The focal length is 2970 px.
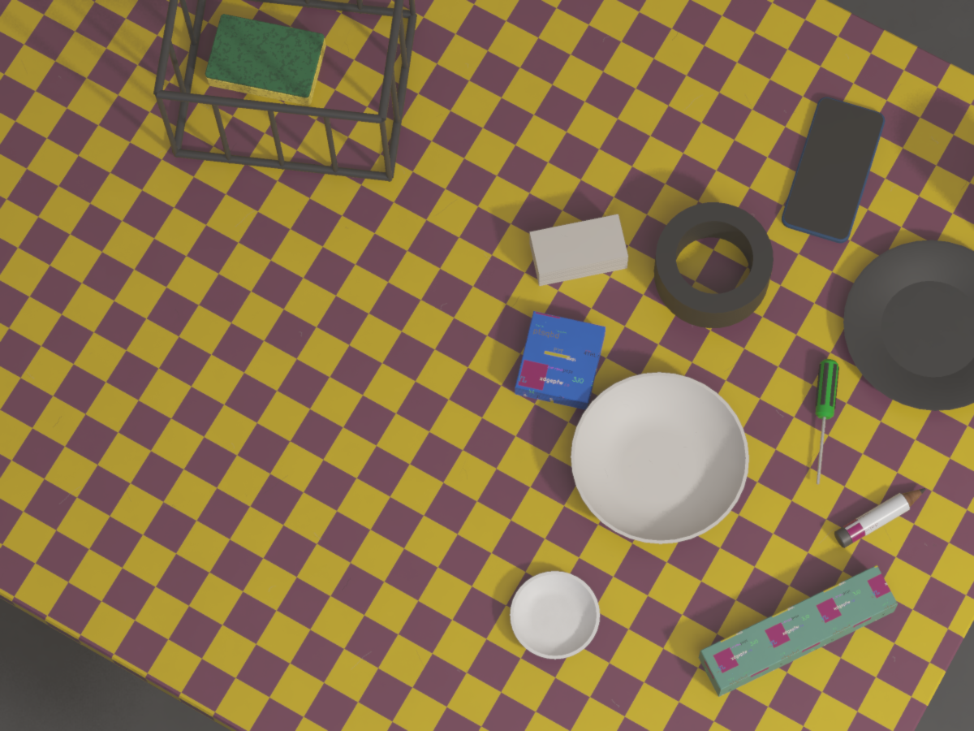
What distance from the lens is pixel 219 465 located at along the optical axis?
2.910 meters

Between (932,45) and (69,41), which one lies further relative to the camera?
(932,45)

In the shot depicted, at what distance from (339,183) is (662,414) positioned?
40.5 cm

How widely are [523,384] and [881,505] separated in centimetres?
36.7

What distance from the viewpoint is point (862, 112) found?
3002mm

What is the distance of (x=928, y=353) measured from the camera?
2.928 meters

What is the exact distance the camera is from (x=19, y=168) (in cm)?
300.7

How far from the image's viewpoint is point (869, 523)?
9.393 feet

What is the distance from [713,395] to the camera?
2.887 meters

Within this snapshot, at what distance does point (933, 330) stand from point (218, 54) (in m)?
0.772

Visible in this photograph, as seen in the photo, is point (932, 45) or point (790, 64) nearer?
point (790, 64)

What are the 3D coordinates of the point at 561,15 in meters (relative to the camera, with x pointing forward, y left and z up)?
(3.048, -0.076, 0.359)

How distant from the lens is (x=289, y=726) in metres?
2.831

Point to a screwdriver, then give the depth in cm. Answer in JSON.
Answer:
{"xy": [825, 398], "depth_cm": 290.1}

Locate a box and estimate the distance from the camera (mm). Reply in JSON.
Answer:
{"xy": [560, 360], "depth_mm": 2909}

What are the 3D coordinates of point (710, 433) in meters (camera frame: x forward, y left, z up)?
(2.900, -0.219, -0.066)

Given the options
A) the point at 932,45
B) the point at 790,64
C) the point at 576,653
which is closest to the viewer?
the point at 576,653

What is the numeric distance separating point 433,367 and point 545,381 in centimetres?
11.6

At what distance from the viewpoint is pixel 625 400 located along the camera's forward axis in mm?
2903
